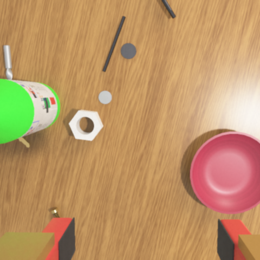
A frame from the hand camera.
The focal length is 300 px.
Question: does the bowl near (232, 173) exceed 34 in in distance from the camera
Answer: no

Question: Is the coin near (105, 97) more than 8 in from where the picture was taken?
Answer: yes

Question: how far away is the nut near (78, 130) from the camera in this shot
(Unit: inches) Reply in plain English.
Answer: The nut near (78, 130) appears at a camera distance of 16.4 in.

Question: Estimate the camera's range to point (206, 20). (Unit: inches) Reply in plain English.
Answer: In this image, the depth of point (206, 20) is roughly 15.9 in.

